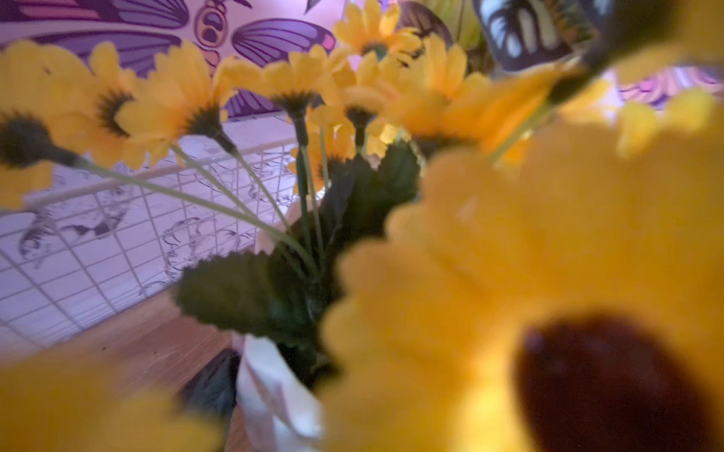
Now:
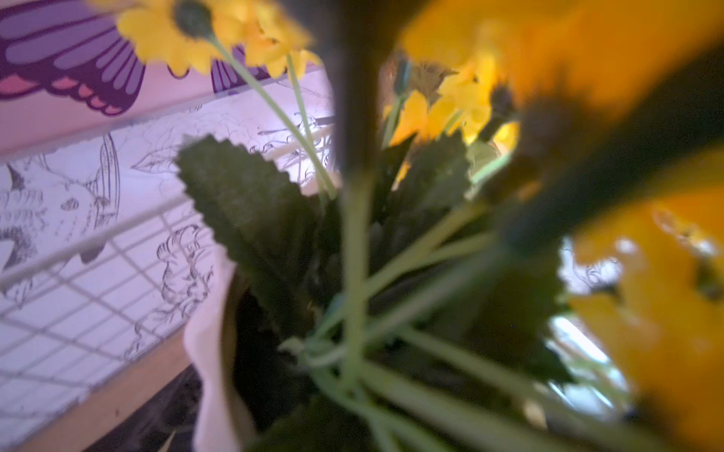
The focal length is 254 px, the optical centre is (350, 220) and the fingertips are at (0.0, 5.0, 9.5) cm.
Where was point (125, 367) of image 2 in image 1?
[140, 303]
